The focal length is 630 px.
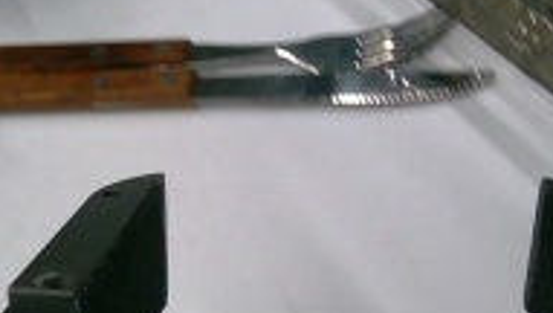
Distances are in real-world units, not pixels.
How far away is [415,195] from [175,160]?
8.5 centimetres

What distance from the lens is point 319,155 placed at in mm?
216

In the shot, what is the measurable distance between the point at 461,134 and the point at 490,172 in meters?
0.02

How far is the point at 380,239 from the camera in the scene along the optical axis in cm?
19.3

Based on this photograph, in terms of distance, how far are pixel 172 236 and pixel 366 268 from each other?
0.210ft

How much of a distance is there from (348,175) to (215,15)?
0.10 m

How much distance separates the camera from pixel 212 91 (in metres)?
0.23

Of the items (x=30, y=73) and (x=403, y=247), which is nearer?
(x=403, y=247)

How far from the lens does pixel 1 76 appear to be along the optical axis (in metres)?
0.25

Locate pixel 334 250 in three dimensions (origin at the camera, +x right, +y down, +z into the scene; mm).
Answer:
(18, 29, 193)

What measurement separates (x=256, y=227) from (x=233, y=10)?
10.9 cm

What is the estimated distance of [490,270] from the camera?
0.593 feet

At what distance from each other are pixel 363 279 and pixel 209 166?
0.226ft

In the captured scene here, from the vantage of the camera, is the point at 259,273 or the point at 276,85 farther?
the point at 276,85

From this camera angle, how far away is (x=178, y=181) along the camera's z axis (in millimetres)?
220

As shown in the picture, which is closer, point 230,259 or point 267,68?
point 230,259

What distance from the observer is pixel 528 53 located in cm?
21.4

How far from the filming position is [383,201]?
0.20m

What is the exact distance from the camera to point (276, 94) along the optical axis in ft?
0.75

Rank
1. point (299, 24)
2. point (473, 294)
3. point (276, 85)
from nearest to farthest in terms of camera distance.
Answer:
1. point (473, 294)
2. point (276, 85)
3. point (299, 24)

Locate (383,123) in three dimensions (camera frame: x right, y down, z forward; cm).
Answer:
(3.7, -1.2, 22.0)

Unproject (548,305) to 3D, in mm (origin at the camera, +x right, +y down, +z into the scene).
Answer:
(42, 23, 95)

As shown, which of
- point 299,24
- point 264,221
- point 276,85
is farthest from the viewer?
point 299,24
